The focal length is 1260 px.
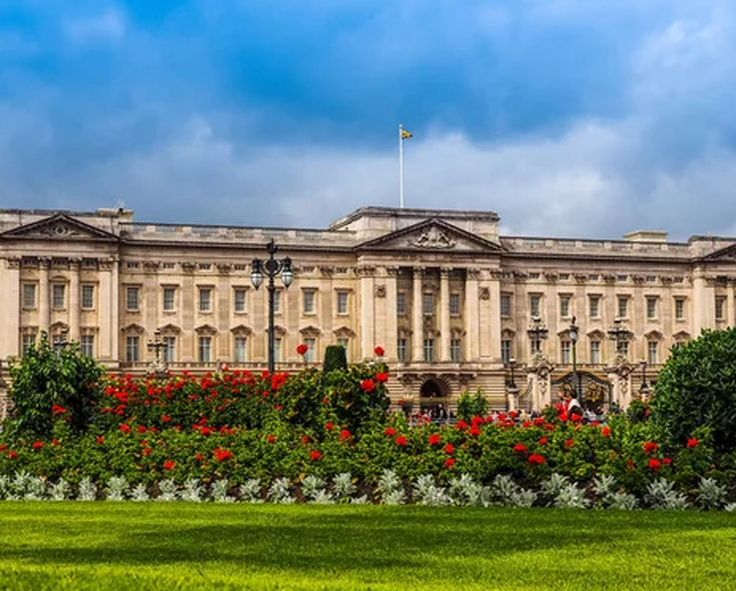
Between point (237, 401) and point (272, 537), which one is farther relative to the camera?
point (237, 401)

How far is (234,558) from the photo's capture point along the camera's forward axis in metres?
10.7

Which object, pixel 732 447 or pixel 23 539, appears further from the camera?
pixel 732 447

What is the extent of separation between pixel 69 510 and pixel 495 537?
6.72m

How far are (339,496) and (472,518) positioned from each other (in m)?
4.16

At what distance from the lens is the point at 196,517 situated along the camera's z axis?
15.1 meters

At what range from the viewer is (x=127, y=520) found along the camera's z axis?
48.4ft

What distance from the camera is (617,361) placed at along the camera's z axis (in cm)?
6578

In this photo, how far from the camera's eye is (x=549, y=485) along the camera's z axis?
16.7 meters

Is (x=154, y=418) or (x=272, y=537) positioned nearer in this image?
(x=272, y=537)

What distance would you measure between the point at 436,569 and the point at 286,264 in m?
22.3

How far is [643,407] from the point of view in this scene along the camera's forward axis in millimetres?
29877

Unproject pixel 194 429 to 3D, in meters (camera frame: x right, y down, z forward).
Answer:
(-2.99, 2.32, 21.81)

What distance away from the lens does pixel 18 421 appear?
23.2m

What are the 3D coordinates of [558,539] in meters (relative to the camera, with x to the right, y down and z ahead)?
(1.81, 2.32, 11.96)

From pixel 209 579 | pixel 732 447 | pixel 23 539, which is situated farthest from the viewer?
pixel 732 447

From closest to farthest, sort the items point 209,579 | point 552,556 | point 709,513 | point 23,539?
1. point 209,579
2. point 552,556
3. point 23,539
4. point 709,513

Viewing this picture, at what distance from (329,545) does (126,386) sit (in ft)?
43.7

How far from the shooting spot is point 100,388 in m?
24.0

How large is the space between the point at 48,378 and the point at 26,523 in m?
8.93

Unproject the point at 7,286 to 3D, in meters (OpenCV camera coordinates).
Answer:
(-21.54, -0.52, 75.59)

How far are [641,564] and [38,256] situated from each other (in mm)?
69934

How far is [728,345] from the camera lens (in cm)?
1802
